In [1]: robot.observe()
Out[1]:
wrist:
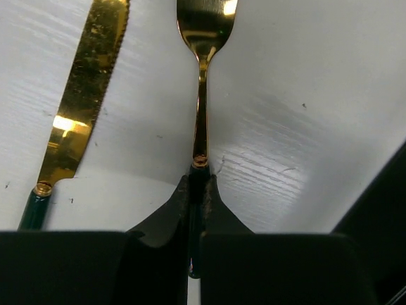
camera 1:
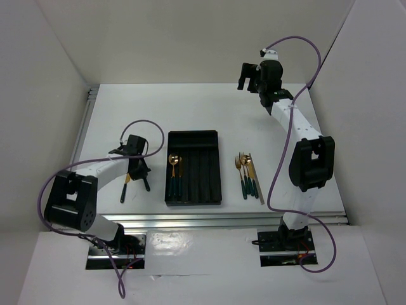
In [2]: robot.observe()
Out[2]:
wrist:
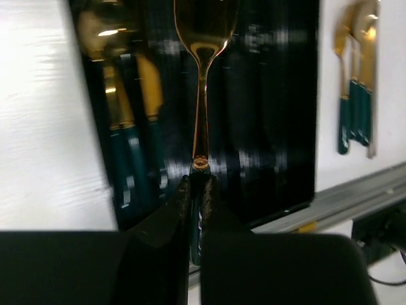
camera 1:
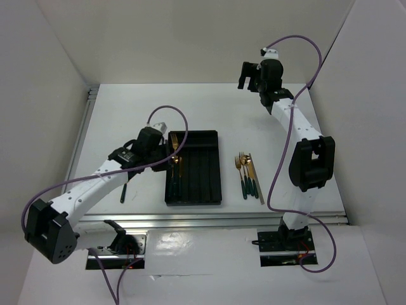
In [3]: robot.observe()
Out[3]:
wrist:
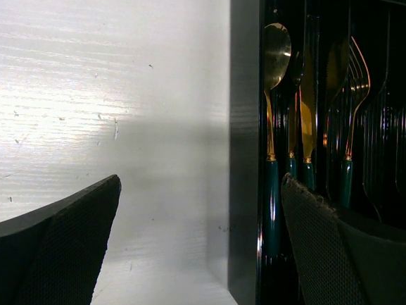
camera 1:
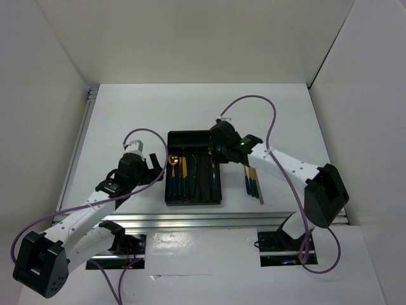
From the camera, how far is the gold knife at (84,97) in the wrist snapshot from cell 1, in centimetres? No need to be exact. The gold knife at (84,97) in the wrist snapshot from cell 1 lies at roughly 12 cm from the camera.
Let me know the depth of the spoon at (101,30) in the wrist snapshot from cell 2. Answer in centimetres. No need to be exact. Relative to the camera, the spoon at (101,30) in the wrist snapshot from cell 2 sits at a depth of 20 cm.
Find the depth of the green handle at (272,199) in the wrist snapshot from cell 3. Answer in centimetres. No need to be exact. From the lens, the green handle at (272,199) in the wrist snapshot from cell 3 is about 22 cm away.
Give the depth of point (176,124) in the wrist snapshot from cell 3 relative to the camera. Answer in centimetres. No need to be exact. Seen from the camera, point (176,124) in the wrist snapshot from cell 3 lies at a depth of 21 cm.
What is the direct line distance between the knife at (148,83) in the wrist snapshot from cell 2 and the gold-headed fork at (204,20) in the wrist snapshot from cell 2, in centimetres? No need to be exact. A straight line from the knife at (148,83) in the wrist snapshot from cell 2 to the gold-headed fork at (204,20) in the wrist snapshot from cell 2 would be 12 cm long.
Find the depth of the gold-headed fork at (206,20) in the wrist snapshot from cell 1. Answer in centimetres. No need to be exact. The gold-headed fork at (206,20) in the wrist snapshot from cell 1 is at a depth of 11 cm.
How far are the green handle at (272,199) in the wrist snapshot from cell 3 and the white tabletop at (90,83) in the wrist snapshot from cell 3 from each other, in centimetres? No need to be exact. The estimated distance from the white tabletop at (90,83) in the wrist snapshot from cell 3 to the green handle at (272,199) in the wrist snapshot from cell 3 is 16 cm.
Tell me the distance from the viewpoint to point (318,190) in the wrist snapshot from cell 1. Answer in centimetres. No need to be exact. Looking through the camera, point (318,190) in the wrist snapshot from cell 1 is about 16 cm away.
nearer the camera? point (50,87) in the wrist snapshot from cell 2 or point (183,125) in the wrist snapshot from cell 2 Of point (50,87) in the wrist snapshot from cell 2 and point (183,125) in the wrist snapshot from cell 2, the camera is closer to point (50,87) in the wrist snapshot from cell 2.
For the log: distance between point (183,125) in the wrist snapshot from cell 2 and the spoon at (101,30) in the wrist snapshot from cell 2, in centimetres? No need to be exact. From point (183,125) in the wrist snapshot from cell 2 to the spoon at (101,30) in the wrist snapshot from cell 2 it is 11 cm.
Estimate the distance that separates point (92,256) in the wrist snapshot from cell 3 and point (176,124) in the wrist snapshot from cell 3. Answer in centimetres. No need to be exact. In the real scene, point (92,256) in the wrist snapshot from cell 3 and point (176,124) in the wrist snapshot from cell 3 are separated by 12 cm, point to point.
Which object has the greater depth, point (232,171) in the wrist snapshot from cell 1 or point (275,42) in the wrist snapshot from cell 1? Looking at point (232,171) in the wrist snapshot from cell 1 and point (275,42) in the wrist snapshot from cell 1, the one further back is point (232,171) in the wrist snapshot from cell 1.
